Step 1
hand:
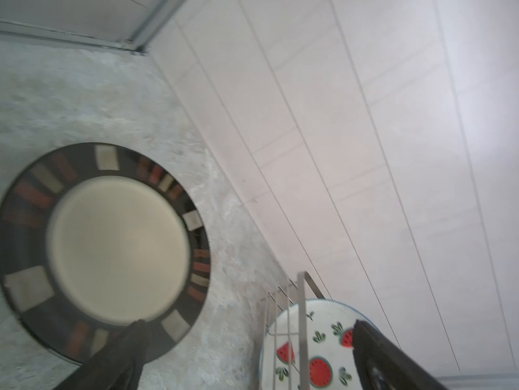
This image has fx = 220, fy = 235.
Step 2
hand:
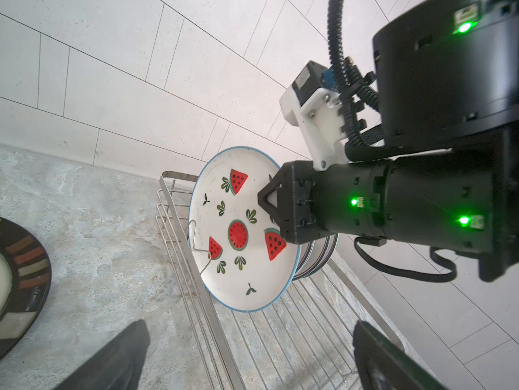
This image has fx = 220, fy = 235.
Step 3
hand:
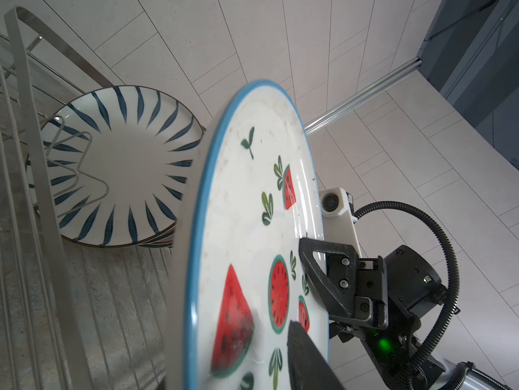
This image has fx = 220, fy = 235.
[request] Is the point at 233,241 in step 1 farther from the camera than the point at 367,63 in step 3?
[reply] Nope.
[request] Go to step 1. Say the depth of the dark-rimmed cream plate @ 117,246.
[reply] ~22.4 cm.
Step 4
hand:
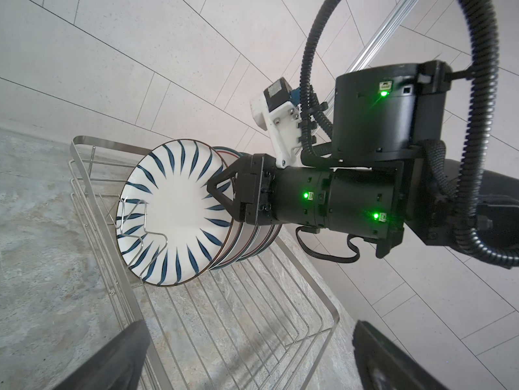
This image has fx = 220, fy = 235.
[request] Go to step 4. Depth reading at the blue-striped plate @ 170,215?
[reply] ~31.7 cm.
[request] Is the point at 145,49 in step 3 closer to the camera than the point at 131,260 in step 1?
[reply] Nope.
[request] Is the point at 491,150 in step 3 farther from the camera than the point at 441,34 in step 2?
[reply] Yep.
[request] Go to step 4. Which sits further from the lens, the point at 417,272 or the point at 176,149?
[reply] The point at 417,272.
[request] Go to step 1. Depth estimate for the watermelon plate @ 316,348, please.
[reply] ~35.3 cm.
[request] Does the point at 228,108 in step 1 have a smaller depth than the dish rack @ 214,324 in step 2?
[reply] Nope.
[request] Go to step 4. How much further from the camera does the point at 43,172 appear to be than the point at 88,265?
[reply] ~5.9 cm.
